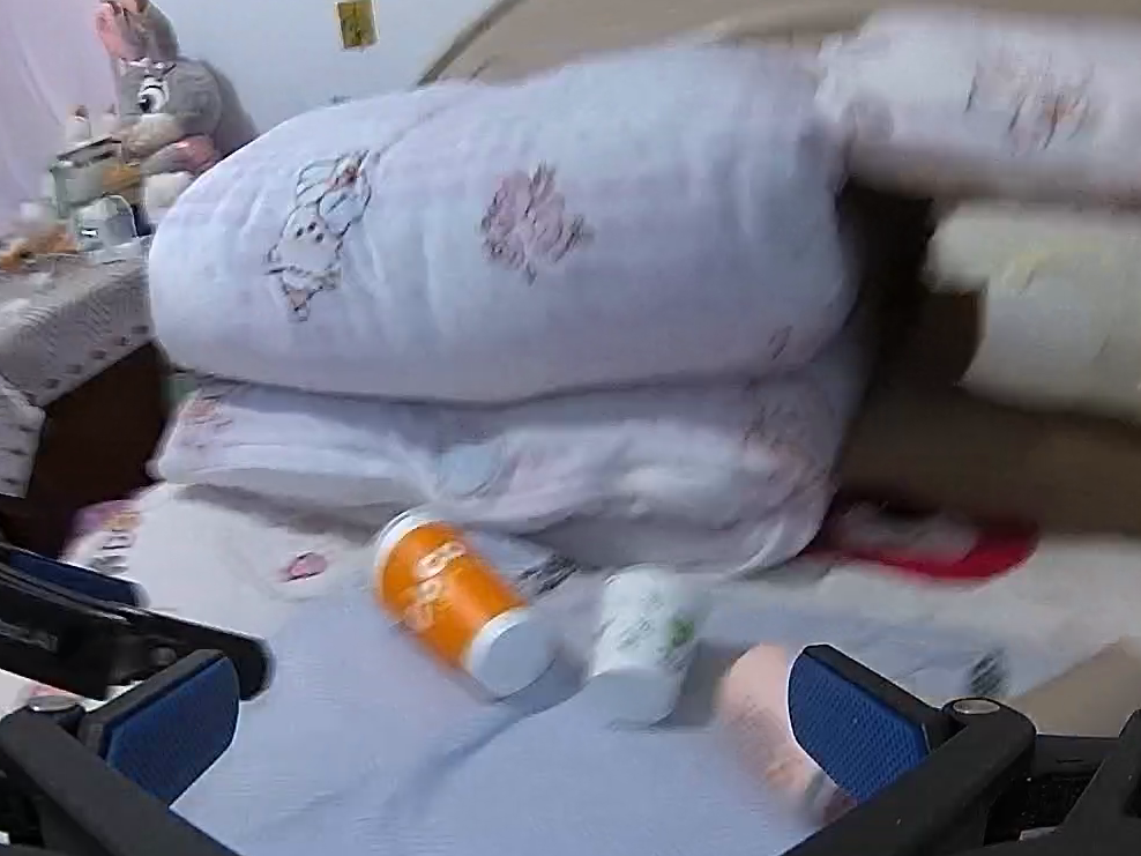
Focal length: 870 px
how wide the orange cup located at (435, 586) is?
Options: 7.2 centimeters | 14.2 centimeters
7.2 centimeters
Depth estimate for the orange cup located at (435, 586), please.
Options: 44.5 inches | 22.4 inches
22.4 inches
